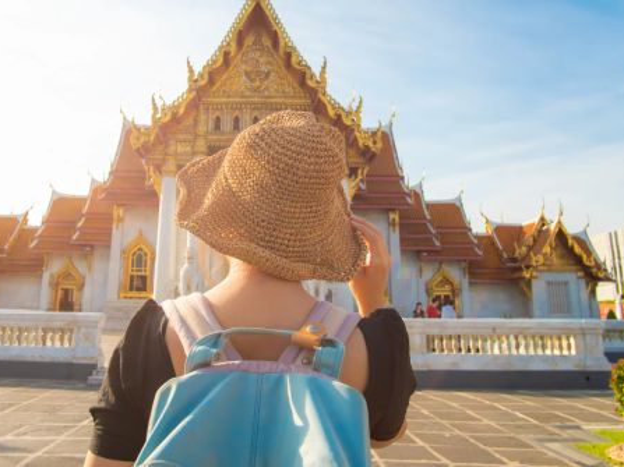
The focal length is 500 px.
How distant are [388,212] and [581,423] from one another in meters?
12.9

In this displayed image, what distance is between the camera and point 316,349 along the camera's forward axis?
0.87 meters

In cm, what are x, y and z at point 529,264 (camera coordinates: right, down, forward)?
(862, 122, 2112)

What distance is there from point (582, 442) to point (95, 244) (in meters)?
16.6

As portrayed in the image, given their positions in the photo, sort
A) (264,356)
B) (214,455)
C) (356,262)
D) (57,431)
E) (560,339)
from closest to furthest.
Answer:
1. (214,455)
2. (264,356)
3. (356,262)
4. (57,431)
5. (560,339)

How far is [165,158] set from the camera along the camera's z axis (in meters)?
15.0

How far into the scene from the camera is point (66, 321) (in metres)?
8.50

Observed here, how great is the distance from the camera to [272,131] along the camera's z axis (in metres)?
1.11

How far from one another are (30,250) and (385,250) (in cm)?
2117

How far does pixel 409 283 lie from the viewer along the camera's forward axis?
66.2 feet

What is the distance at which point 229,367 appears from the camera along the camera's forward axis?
813 millimetres

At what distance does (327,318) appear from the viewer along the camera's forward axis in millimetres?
1035

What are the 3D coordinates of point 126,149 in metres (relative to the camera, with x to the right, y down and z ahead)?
(-7.33, -3.32, 18.98)

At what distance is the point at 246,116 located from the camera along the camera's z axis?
50.5ft

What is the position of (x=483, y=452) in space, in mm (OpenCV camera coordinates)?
(1519, 1962, 4677)

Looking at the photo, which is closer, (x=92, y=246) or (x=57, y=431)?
(x=57, y=431)

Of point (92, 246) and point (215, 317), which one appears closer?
point (215, 317)

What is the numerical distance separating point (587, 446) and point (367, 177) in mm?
14626

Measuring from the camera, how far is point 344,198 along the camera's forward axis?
1305 millimetres

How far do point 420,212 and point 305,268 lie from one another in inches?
785

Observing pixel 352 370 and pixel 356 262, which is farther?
pixel 356 262

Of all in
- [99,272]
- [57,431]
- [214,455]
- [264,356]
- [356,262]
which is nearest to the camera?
[214,455]

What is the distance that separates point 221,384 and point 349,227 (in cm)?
61
